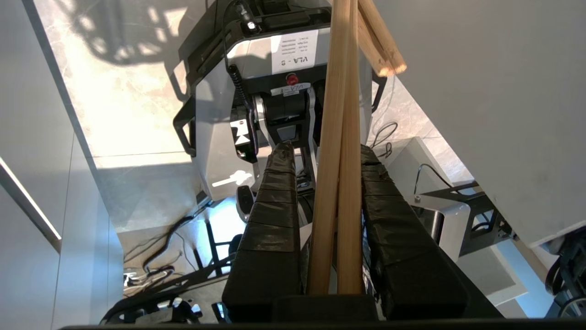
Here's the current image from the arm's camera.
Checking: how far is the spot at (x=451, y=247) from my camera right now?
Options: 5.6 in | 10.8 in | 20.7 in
20.7 in
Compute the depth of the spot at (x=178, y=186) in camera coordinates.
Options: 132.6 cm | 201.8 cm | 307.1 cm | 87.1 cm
132.6 cm
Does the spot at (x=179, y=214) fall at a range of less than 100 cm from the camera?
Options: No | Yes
No
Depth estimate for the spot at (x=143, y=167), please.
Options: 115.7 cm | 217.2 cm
115.7 cm
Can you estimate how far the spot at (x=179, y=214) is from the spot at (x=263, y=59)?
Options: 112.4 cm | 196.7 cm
112.4 cm
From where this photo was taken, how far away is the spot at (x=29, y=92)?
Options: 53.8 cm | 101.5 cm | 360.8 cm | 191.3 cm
53.8 cm
